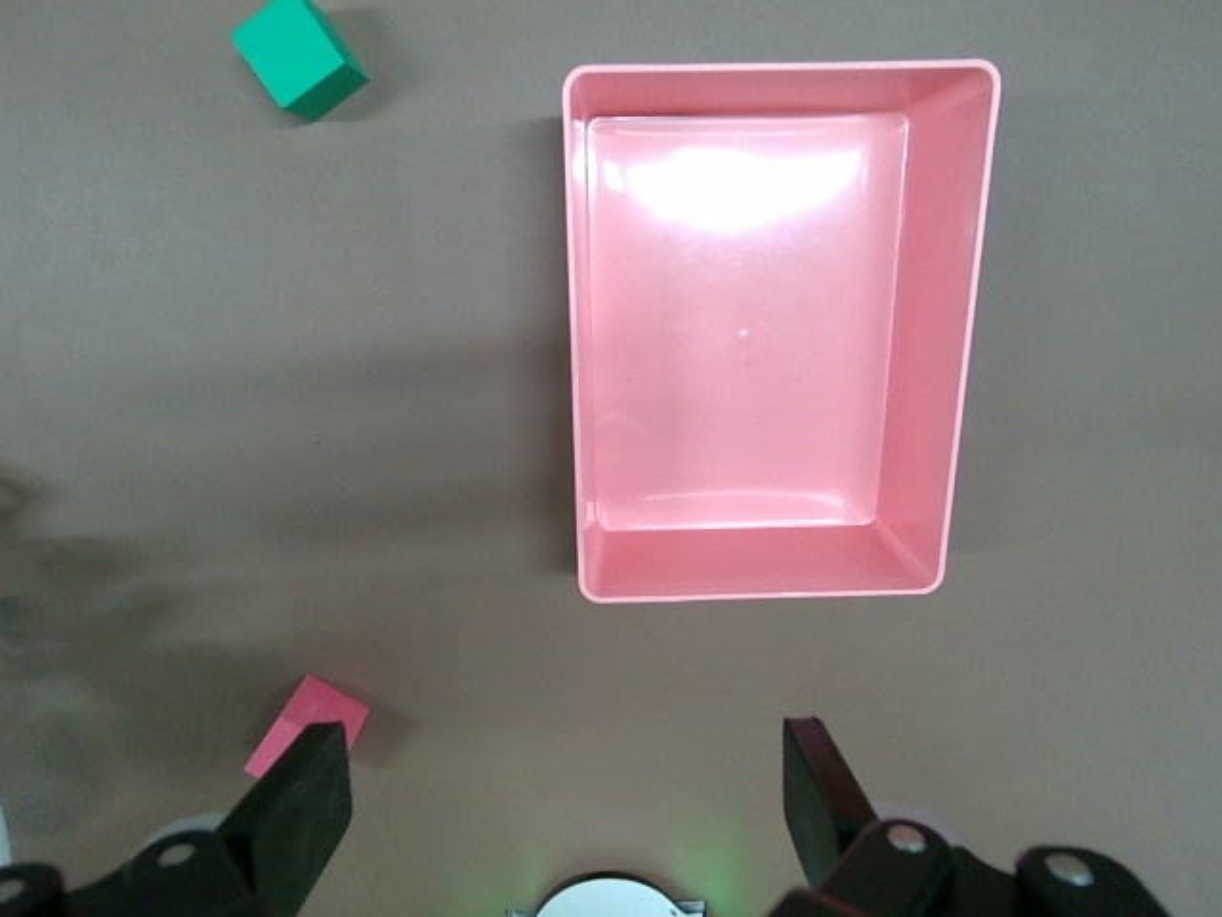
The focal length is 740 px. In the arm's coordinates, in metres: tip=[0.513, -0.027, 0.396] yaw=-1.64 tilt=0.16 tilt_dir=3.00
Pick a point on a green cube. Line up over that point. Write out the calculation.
Green cube: pixel (291, 42)
Spot straight below the gripper: (600, 393)
Offset right in the picture ~ -0.178 m
Offset up in the picture ~ 0.224 m
Picture right, in the arm's axes = (cos(yaw), sin(yaw)) = (cos(-1.64), sin(-1.64)) = (-0.069, -0.998)
Picture up, in the arm's axes = (-sin(yaw), cos(yaw)) = (0.998, -0.069)
Move = offset right * picture right + offset up * picture up = -0.178 * (-0.069, -0.998) + 0.224 * (0.998, -0.069) = (0.236, 0.162) m
Target = tip + move = (0.513, -0.027) + (0.236, 0.162) = (0.749, 0.135) m
Distance to move = sqrt(0.236**2 + 0.162**2) = 0.286 m
Lined up already (within 0.02 m)? 0.286 >= 0.02, so no
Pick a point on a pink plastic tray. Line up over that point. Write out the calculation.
Pink plastic tray: pixel (778, 218)
Spot straight below the gripper: (600, 393)
Offset right in the picture ~ 0.126 m
Offset up in the picture ~ 0.123 m
Picture right, in the arm's axes = (cos(yaw), sin(yaw)) = (cos(-1.64), sin(-1.64)) = (-0.069, -0.998)
Picture up, in the arm's axes = (-sin(yaw), cos(yaw)) = (0.998, -0.069)
Move = offset right * picture right + offset up * picture up = 0.126 * (-0.069, -0.998) + 0.123 * (0.998, -0.069) = (0.114, -0.134) m
Target = tip + move = (0.513, -0.027) + (0.114, -0.134) = (0.627, -0.161) m
Distance to move = sqrt(0.114**2 + (-0.134)**2) = 0.176 m
Lined up already (within 0.02 m)? 0.176 >= 0.02, so no
